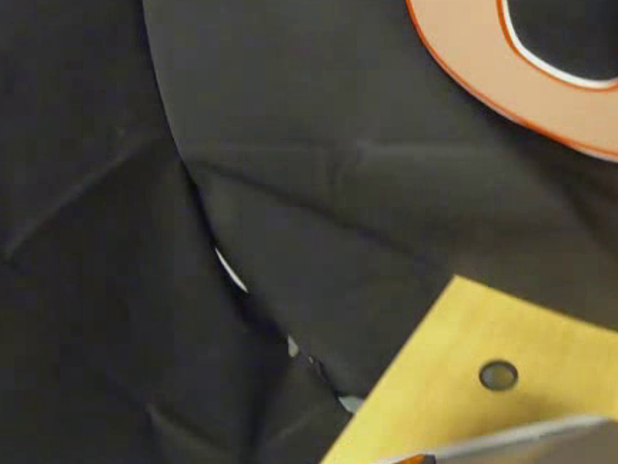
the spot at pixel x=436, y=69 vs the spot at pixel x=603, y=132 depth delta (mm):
89
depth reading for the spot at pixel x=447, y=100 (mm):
414
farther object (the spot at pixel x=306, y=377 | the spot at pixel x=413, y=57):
spot at pixel x=306, y=377
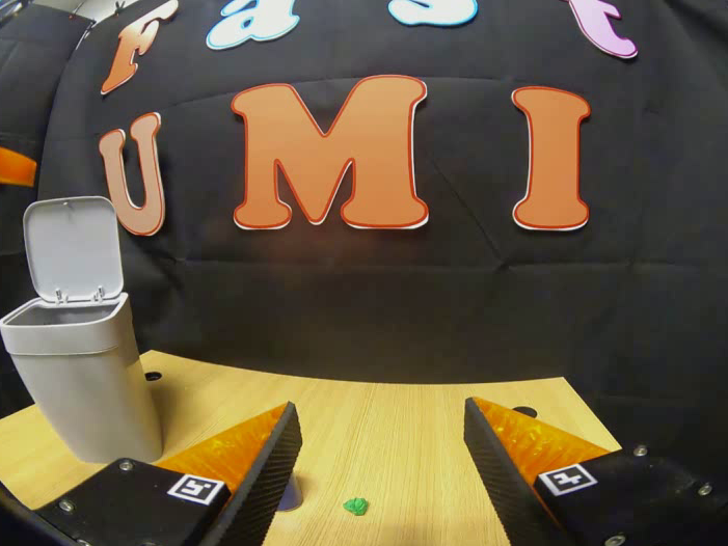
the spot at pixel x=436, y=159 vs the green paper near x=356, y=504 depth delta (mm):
197
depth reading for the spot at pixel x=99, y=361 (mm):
335
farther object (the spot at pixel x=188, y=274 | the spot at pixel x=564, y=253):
spot at pixel x=188, y=274
